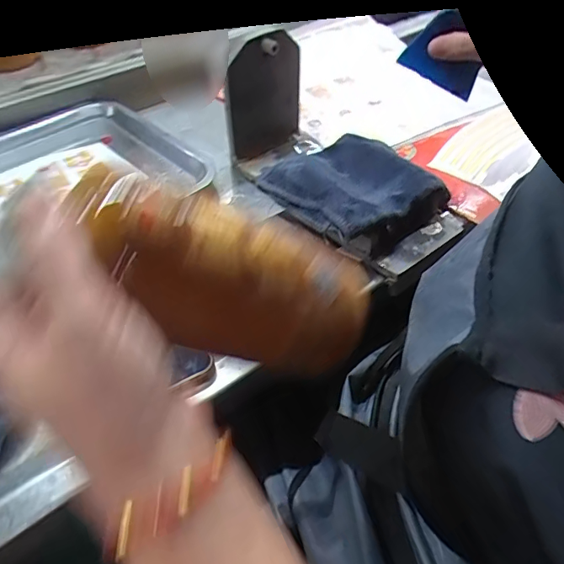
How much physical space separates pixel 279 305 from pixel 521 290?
10.9cm

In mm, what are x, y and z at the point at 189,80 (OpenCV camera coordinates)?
(-167, -365, 872)

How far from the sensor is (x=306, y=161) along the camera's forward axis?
0.492 meters

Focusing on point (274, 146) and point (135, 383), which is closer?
point (135, 383)

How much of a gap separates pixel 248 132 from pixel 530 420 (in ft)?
1.550

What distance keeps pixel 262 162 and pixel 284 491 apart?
35.6cm

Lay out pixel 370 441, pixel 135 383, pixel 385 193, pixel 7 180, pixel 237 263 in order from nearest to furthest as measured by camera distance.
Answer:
pixel 135 383 < pixel 237 263 < pixel 370 441 < pixel 385 193 < pixel 7 180

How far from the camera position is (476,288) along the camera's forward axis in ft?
0.717

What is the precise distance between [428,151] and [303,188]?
21.6 centimetres

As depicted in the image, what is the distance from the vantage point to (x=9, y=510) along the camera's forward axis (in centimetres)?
30.1

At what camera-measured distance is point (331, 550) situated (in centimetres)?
34.0

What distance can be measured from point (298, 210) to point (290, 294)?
0.230m

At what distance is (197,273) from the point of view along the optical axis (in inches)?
8.23

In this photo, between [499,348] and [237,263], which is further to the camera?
[237,263]

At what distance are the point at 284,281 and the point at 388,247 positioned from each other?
23.5 cm

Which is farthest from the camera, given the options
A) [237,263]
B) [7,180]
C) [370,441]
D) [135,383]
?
[7,180]

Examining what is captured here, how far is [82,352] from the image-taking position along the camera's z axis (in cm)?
16.3

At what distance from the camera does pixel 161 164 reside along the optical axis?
0.590m

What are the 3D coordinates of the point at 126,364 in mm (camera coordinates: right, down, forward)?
(-55, 29, 170)

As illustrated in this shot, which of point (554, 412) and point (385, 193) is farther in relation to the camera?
point (385, 193)

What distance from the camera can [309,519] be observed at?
0.366m

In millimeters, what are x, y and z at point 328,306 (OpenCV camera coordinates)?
(26, 14, 264)

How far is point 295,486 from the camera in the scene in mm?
398
